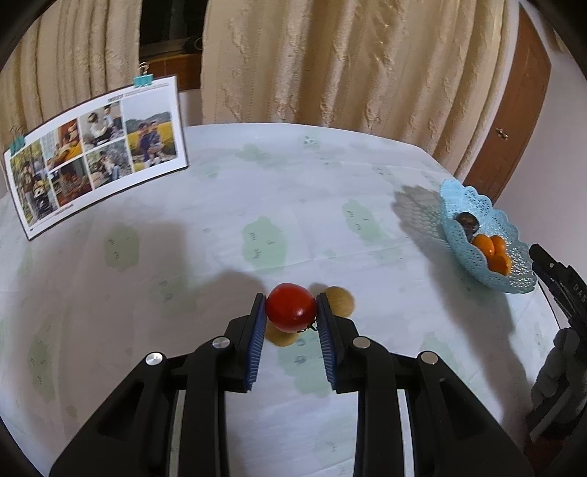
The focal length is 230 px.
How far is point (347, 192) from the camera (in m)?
0.306
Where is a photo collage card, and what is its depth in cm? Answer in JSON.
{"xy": [121, 139], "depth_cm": 21.5}
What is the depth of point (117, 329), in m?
0.135
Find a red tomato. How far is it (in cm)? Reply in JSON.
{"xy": [290, 307], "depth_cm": 10.8}
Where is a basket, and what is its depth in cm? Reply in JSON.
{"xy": [457, 197], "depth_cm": 30.1}
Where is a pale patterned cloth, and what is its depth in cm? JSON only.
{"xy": [402, 70], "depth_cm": 56.3}
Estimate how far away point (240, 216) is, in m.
0.243
